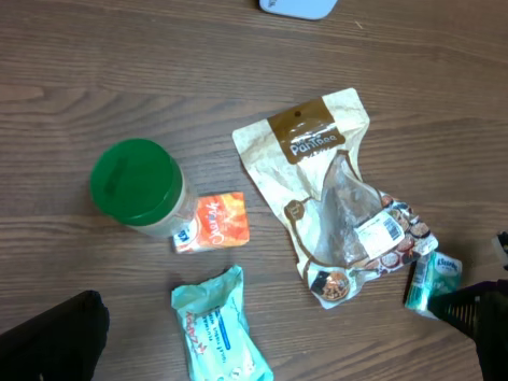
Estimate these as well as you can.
**Shifting my gaze from the orange packet at (213, 221) to the green-lidded jar at (136, 184) in this shot, do my eyes move left or right?**
Left.

**From the camera's view, can you rule out the green-lidded jar at (136, 184) being to the left of the teal wrapper at (219, 327)?**
No.

